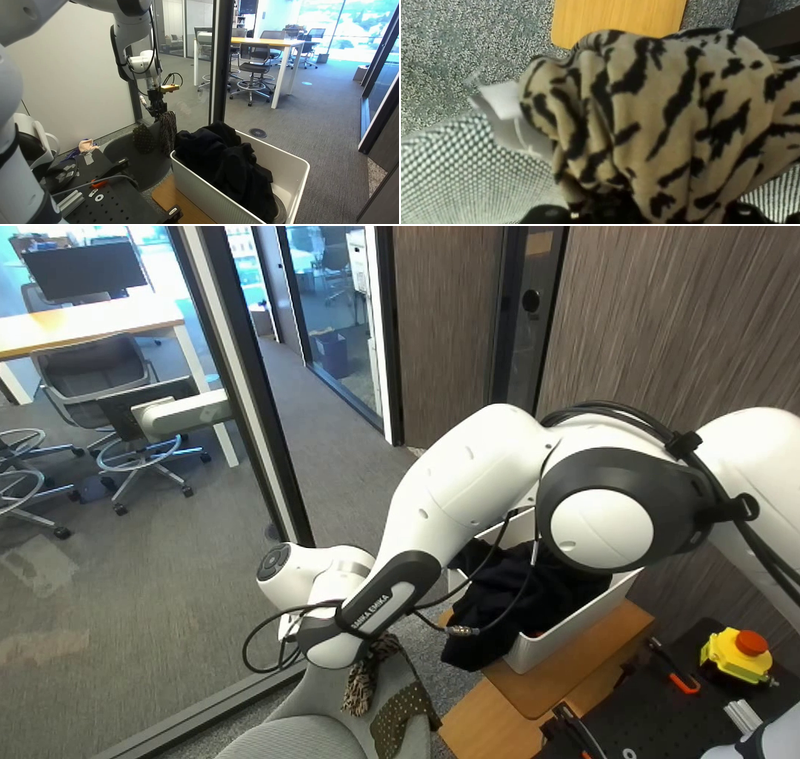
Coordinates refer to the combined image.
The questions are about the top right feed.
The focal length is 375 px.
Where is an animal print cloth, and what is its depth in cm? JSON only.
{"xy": [678, 110], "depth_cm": 10.6}
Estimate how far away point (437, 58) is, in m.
0.921
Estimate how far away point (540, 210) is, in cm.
11.9
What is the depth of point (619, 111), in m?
0.103
